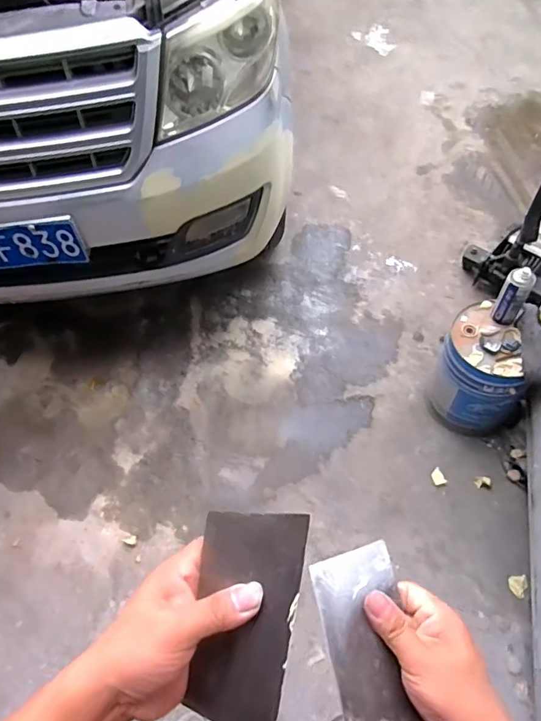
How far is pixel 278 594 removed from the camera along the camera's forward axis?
0.302 metres

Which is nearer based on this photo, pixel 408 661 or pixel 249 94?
pixel 408 661

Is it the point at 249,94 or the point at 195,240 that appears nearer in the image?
the point at 249,94

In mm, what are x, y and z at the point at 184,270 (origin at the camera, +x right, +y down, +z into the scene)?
(-283, -295, 1638)

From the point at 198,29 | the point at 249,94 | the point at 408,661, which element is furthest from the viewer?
the point at 249,94

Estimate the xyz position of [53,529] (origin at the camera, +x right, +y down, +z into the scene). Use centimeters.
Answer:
(-71.0, 55.4, 156.0)

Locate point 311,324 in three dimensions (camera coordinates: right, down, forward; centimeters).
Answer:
(16.5, -13.8, 198.1)

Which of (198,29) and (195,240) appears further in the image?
(195,240)

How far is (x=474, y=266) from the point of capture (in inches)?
81.92

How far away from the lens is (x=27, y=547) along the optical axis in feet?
5.009

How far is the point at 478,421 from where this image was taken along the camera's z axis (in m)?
1.555

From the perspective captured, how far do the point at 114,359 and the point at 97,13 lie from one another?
3.992ft

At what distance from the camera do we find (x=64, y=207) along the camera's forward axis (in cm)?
131.4

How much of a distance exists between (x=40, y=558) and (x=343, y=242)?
173.2 centimetres

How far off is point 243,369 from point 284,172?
0.715m

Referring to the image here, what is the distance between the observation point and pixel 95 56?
3.743ft

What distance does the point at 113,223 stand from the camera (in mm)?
1372

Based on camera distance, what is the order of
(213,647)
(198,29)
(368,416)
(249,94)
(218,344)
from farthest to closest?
(218,344) > (368,416) > (249,94) > (198,29) > (213,647)

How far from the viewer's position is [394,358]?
6.127 ft

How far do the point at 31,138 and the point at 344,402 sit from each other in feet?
4.068

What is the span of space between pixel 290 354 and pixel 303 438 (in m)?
0.376

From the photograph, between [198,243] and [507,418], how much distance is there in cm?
115.4

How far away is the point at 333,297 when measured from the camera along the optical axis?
2.065m
